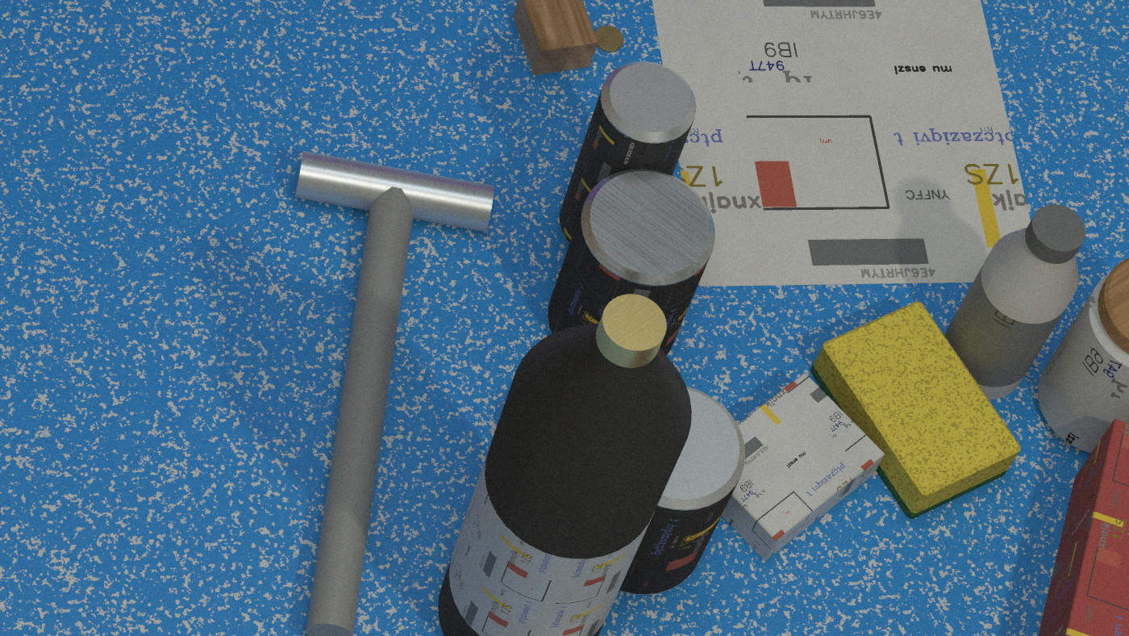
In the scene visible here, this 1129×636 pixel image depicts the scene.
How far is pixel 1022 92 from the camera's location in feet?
6.581

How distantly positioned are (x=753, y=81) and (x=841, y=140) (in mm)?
64

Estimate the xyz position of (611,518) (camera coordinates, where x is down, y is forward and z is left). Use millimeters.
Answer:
(96, 1578, -23)

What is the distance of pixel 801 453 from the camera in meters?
1.817

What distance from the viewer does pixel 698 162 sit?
1935 mm

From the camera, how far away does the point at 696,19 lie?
1.988 m

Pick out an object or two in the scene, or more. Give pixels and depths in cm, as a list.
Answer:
- bottle (569,479): 154.7 cm
- box (796,466): 181.2 cm

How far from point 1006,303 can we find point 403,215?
34.0cm

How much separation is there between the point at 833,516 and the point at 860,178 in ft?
0.751

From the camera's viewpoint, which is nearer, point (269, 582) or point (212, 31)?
point (269, 582)

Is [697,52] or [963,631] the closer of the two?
[963,631]

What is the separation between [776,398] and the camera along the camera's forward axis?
1832 millimetres

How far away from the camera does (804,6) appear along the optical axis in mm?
2008

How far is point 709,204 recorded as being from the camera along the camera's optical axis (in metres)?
1.921

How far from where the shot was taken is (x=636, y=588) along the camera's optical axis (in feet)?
5.817

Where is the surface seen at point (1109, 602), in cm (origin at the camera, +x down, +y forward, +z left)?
(15.2, 175.2, -29.0)

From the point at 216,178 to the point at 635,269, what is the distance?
0.266 m
